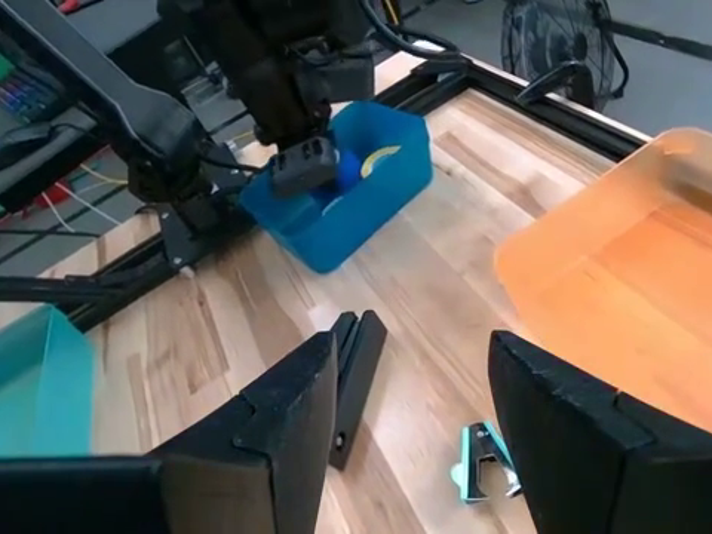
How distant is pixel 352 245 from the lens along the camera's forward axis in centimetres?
48.9

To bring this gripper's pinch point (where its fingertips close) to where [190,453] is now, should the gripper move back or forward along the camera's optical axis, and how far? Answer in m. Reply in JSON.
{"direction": "back", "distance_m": 0.050}

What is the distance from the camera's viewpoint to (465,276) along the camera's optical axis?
42.2cm

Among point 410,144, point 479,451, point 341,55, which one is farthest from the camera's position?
point 410,144

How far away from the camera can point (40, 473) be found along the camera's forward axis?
0.036 meters

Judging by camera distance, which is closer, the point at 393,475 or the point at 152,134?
the point at 393,475

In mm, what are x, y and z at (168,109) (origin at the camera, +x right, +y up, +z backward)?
(-193, 163, -500)

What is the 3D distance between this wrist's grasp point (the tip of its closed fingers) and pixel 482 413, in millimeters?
257

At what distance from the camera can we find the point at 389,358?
0.398 meters

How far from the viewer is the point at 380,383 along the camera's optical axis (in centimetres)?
38.7

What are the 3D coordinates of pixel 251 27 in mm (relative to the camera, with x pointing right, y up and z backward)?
(-71, 164, -331)

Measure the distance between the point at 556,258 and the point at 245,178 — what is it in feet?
1.330

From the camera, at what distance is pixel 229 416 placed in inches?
2.70

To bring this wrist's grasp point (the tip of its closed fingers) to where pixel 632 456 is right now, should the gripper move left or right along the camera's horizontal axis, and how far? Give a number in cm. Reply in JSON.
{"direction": "right", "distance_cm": 1.9}

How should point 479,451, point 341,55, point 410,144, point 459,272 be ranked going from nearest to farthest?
point 479,451 → point 341,55 → point 459,272 → point 410,144

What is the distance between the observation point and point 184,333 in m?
0.513

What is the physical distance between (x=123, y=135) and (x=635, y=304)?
1.561 feet

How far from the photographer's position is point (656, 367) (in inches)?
12.32

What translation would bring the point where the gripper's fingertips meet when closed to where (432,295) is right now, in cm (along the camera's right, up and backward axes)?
(5.3, -0.7, -31.3)

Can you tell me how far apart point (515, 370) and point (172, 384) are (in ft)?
1.465

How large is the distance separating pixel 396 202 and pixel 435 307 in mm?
136

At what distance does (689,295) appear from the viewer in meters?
0.334

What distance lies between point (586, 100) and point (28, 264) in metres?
2.880

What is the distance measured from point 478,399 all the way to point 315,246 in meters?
0.209

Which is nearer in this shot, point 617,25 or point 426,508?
point 426,508

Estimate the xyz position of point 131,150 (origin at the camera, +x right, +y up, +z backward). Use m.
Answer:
(-0.221, 0.115, -0.481)

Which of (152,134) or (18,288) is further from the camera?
(18,288)
